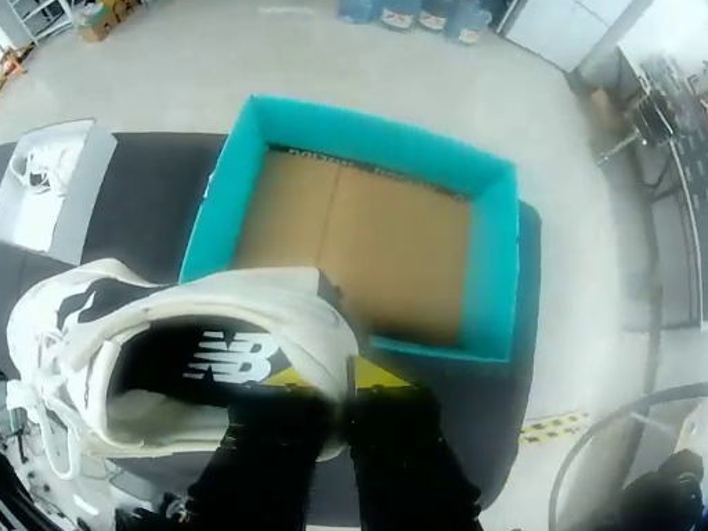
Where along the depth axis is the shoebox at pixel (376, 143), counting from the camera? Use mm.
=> 412 mm
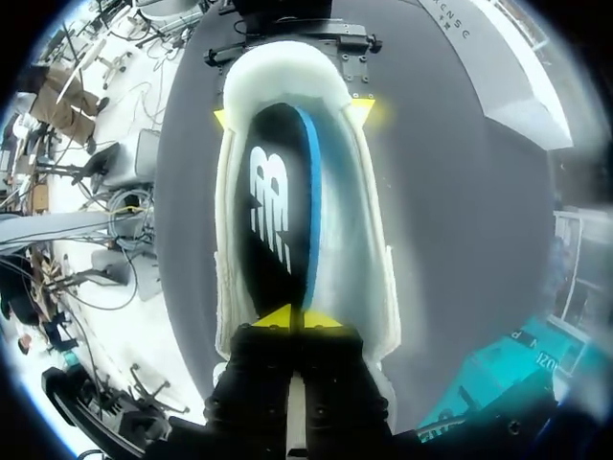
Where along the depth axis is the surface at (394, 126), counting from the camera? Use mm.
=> 158 mm
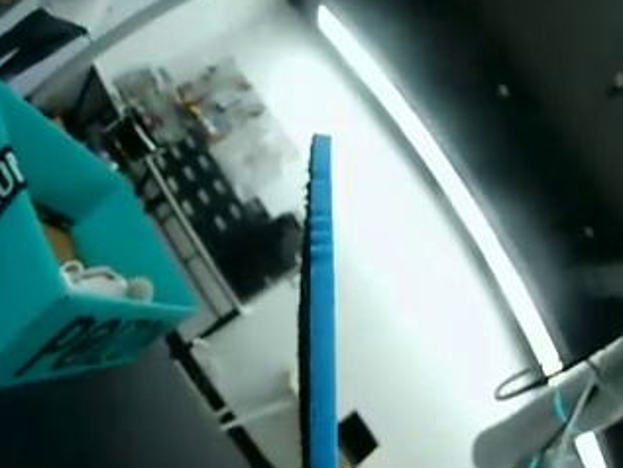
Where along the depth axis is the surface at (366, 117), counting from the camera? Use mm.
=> 3519 mm
